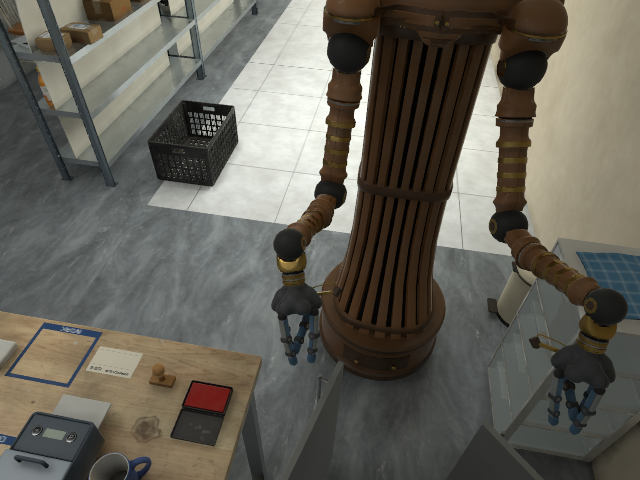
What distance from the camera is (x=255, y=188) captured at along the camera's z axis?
316.8 centimetres

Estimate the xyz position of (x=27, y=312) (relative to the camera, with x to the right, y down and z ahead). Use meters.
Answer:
(-1.539, 0.382, 2.360)

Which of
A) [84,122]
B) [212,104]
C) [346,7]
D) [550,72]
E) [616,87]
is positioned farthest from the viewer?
[212,104]

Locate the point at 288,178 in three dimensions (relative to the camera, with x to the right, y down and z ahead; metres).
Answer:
(-0.229, -0.447, 3.263)

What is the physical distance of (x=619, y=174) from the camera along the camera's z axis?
1.993 meters

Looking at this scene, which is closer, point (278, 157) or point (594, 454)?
point (594, 454)

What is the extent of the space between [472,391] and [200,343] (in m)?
1.341

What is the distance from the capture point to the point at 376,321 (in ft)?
6.560

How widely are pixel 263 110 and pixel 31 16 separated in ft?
6.051

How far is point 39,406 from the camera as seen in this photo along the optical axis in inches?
43.50

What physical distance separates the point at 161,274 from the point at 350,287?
1.185 metres

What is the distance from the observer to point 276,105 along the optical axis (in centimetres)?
404.0

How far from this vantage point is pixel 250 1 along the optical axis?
5.511 m

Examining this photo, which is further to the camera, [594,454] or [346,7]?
[594,454]

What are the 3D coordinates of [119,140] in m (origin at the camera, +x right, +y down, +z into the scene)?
(-1.437, -0.713, 3.215)

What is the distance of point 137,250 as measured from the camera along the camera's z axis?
8.871 feet

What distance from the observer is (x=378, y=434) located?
1.955 meters

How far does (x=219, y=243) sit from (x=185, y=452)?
5.965ft

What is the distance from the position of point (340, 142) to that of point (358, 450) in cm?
130.5

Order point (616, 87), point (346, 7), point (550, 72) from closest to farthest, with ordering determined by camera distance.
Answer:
1. point (346, 7)
2. point (616, 87)
3. point (550, 72)

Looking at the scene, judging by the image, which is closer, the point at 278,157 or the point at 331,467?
the point at 331,467

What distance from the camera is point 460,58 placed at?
1352 mm

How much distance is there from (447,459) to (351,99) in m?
1.519
